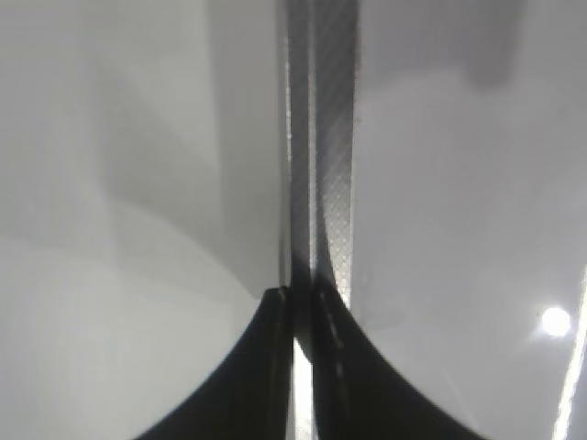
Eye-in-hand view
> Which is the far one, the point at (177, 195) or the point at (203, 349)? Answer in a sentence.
Ranking the point at (177, 195) and the point at (203, 349) by depth, the farther comes out as the point at (203, 349).
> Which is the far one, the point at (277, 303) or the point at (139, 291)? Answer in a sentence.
Ranking the point at (277, 303) and the point at (139, 291) by depth, the farther comes out as the point at (139, 291).
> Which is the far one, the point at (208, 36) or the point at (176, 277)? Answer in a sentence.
Ranking the point at (208, 36) and the point at (176, 277) by depth, the farther comes out as the point at (176, 277).
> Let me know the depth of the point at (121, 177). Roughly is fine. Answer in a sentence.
Relative to the camera, the point at (121, 177) sits at a depth of 0.13 m.
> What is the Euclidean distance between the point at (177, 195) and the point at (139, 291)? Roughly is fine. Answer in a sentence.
The point at (177, 195) and the point at (139, 291) are 0.04 m apart.
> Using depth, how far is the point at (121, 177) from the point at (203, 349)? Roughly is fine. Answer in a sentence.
The point at (121, 177) and the point at (203, 349) sit about 0.07 m from each other.
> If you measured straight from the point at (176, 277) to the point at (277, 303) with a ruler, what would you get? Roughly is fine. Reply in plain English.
Straight-line distance, the point at (176, 277) to the point at (277, 303): 0.05 m.
